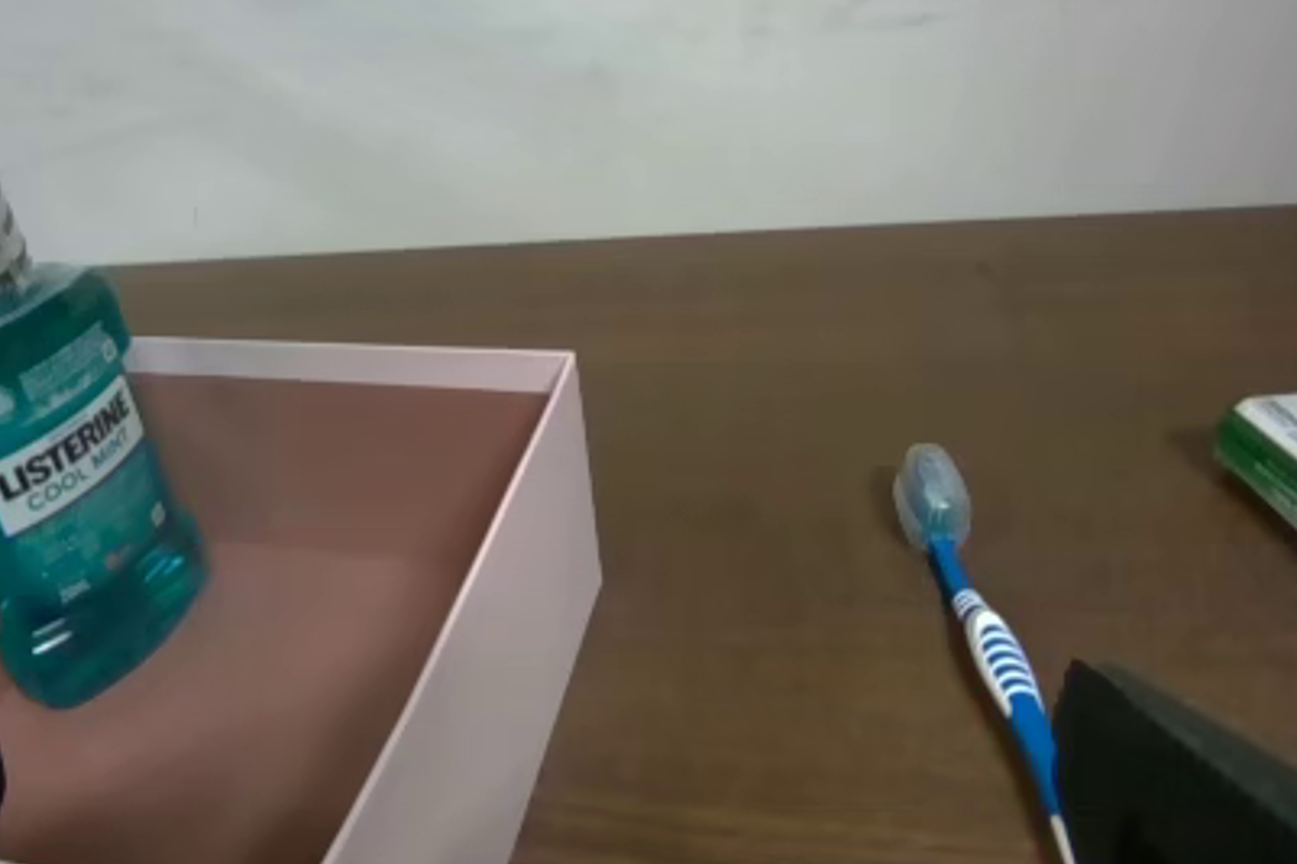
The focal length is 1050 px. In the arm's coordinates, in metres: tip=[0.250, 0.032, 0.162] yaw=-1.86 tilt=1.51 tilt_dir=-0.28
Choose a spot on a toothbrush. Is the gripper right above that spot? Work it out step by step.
Toothbrush: at (929, 480)
Where the gripper would land: below the picture
Gap right in the picture ≈ 0.128 m
Gap up in the picture ≈ 0.228 m
Picture right, in the arm's axes = (cos(yaw), sin(yaw)) = (cos(-1.86), sin(-1.86)) = (-0.285, -0.958)
Picture up, in the arm's axes = (-sin(yaw), cos(yaw)) = (0.958, -0.285)
Move = gap right × picture right + gap up × picture up = 0.128 × (-0.285, -0.958) + 0.228 × (0.958, -0.285) = (0.182, -0.188) m
New position = tip + move = (0.250, 0.032) + (0.182, -0.188) = (0.432, -0.156) m
Distance to move = √(0.182² + (-0.188)²) = 0.262 m
Lined up (within 0.02 m)? 0.262 ≥ 0.02, so no
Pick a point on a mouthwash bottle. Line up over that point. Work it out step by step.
Mouthwash bottle: at (1, 396)
Where the gripper would land: below the picture
Gap right in the picture ≈ -0.151 m
Gap up in the picture ≈ 0.188 m
Picture right, in the arm's axes = (cos(yaw), sin(yaw)) = (cos(-1.86), sin(-1.86)) = (-0.285, -0.958)
Picture up, in the arm's axes = (-sin(yaw), cos(yaw)) = (0.958, -0.285)
Move = gap right × picture right + gap up × picture up = -0.151 × (-0.285, -0.958) + 0.188 × (0.958, -0.285) = (0.223, 0.091) m
New position = tip + move = (0.250, 0.032) + (0.223, 0.091) = (0.473, 0.123) m
Distance to move = √(0.223² + 0.091²) = 0.241 m
Already lined up (within 0.02 m)? 0.241 ≥ 0.02, so no
